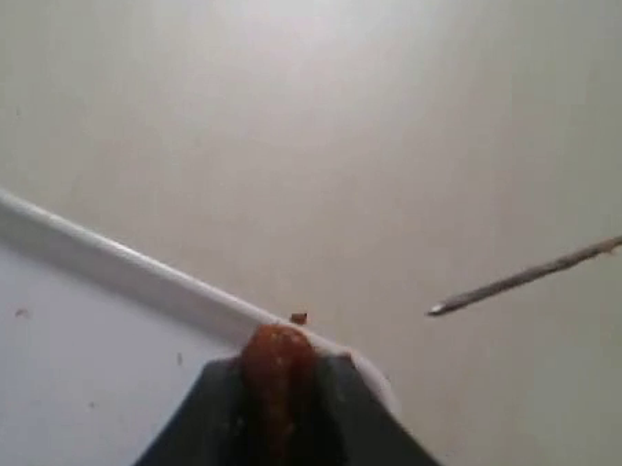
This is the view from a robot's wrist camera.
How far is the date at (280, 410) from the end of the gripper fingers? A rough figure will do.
0.01 metres
